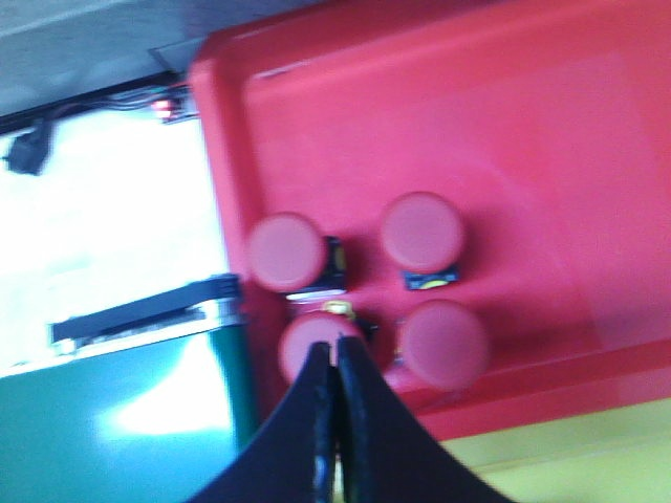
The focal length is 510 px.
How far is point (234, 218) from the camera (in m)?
0.298
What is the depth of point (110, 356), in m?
0.246
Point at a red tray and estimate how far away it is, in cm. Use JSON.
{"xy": [518, 109], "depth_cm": 31.2}
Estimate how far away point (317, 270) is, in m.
0.237
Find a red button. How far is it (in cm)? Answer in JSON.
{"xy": [423, 225], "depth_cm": 23.0}
